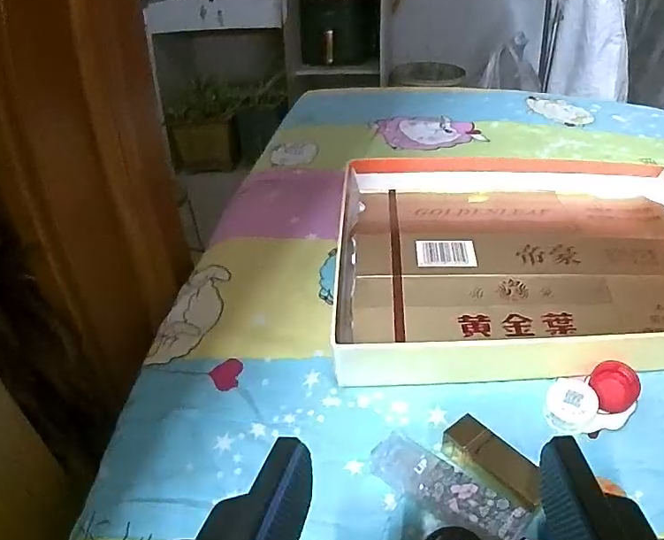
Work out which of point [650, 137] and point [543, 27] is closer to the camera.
point [650, 137]
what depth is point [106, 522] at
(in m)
0.240 m
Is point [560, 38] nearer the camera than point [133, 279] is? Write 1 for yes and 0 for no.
0
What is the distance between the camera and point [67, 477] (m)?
0.270 m
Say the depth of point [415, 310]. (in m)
0.346 m
